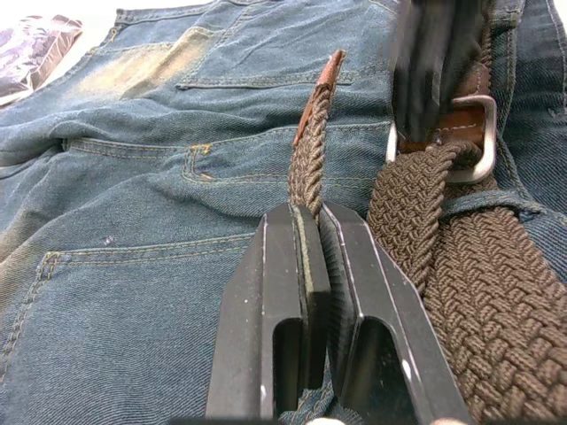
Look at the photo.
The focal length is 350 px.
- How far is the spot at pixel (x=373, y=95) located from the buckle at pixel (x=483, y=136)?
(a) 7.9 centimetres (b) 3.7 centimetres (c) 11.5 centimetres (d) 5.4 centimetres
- (a)
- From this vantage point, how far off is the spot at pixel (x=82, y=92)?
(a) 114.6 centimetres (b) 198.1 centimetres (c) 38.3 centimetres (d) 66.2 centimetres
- (c)
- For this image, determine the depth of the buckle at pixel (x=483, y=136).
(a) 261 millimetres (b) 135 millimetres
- (b)
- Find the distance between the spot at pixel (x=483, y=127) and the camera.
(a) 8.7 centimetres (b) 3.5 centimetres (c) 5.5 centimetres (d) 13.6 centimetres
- (d)
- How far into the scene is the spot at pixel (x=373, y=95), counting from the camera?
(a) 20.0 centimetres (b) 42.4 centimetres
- (a)
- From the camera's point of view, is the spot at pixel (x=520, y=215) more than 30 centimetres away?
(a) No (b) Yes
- (a)
